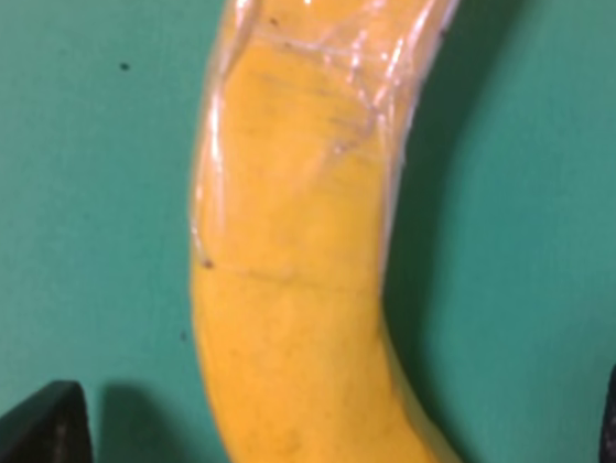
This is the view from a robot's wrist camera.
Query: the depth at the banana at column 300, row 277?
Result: about 9.9 cm
